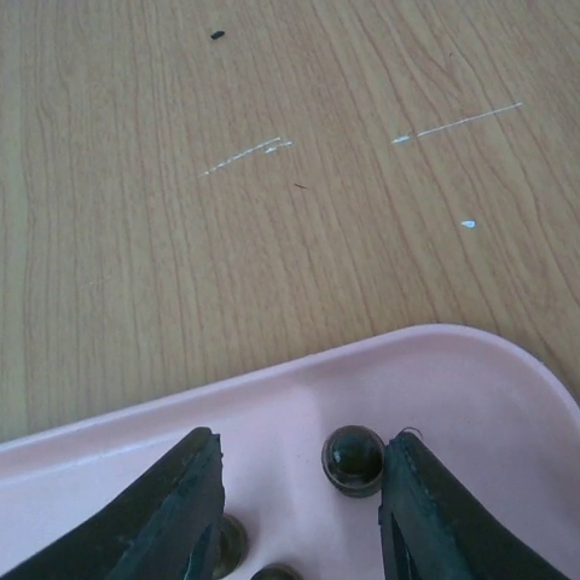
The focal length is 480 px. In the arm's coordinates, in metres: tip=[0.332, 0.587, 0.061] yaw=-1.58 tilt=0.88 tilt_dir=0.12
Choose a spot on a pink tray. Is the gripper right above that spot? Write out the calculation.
Pink tray: at (487, 407)
Spot straight below the gripper: (328, 468)
Gap right in the image ≈ 0.043 m
Gap up in the image ≈ 0.015 m
Image right, in the arm's axes = (cos(yaw), sin(yaw)) = (cos(-1.58), sin(-1.58)) = (-0.009, -1.000)
Image up, in the arm's axes = (-sin(yaw), cos(yaw)) = (1.000, -0.009)
Move = gap right · image right + gap up · image up = 0.043 · (-0.009, -1.000) + 0.015 · (1.000, -0.009) = (0.015, -0.043) m
Target = tip + move = (0.332, 0.587) + (0.015, -0.043) = (0.347, 0.544) m
Distance to move = √(0.015² + (-0.043)²) = 0.046 m
Lined up (within 0.02 m)? 0.046 ≥ 0.02, so no
